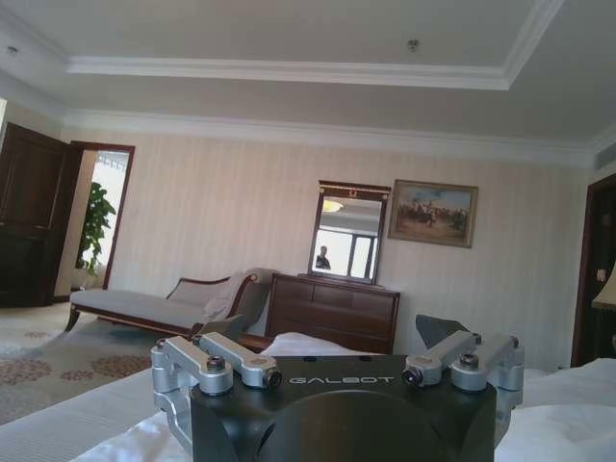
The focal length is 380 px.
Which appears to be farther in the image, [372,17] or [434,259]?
[434,259]

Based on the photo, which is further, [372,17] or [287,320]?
[287,320]

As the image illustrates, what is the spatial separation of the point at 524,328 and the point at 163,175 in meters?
4.04

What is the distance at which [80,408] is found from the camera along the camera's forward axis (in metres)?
1.14

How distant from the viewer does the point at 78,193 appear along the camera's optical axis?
4794mm

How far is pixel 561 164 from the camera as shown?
3498mm

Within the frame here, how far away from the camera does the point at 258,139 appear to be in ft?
13.65

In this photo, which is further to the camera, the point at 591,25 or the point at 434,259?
the point at 434,259

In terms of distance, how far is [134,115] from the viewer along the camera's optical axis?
450.3 cm

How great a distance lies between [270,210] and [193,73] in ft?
4.89

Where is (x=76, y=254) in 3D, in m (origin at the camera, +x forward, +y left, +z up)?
(4.851, 2.984, -0.251)

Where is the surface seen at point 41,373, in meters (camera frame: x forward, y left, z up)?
(2.479, 1.756, -0.915)

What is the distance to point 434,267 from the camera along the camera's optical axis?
3.63 meters

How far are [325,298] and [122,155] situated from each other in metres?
3.17

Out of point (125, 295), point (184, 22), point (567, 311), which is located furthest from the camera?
point (125, 295)

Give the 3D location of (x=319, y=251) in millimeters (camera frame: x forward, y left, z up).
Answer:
(3839, -104, -167)

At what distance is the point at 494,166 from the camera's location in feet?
11.88

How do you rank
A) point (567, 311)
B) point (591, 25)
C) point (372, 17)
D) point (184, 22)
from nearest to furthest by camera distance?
point (591, 25), point (372, 17), point (184, 22), point (567, 311)

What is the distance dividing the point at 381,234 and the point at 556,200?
1624mm

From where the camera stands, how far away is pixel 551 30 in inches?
82.31

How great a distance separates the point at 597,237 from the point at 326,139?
262.2cm

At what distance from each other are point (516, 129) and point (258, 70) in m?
2.33

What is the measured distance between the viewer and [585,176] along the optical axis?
3.44m
